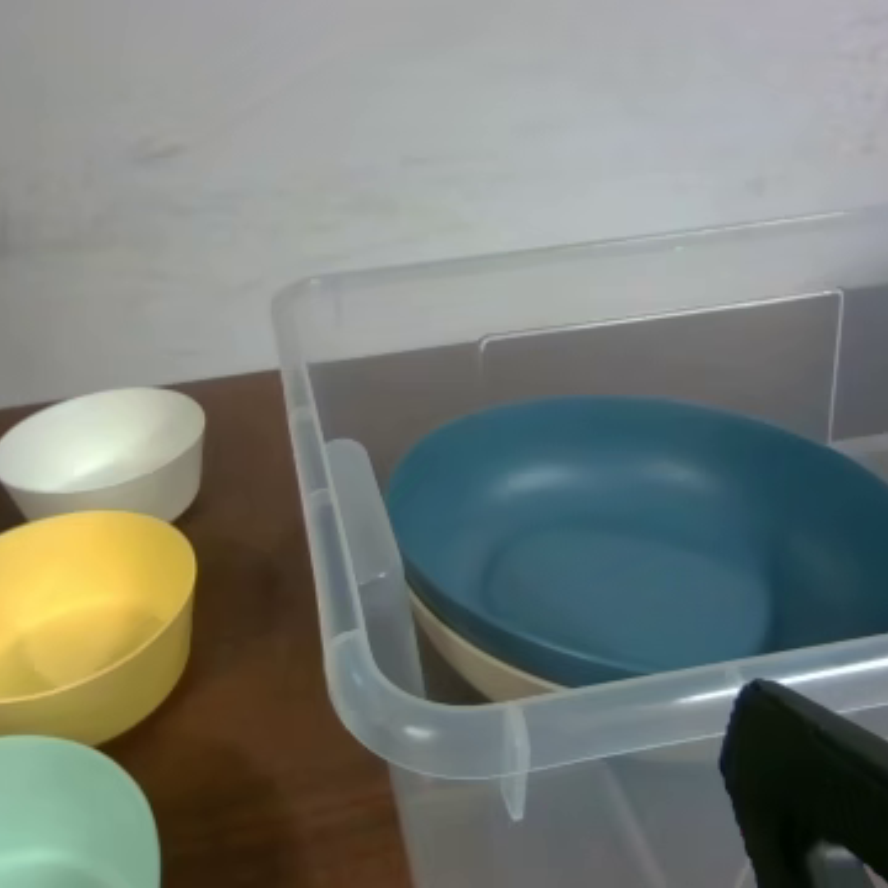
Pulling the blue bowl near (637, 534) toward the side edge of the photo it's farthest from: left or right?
Left
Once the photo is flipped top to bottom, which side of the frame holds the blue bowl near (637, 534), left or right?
Right
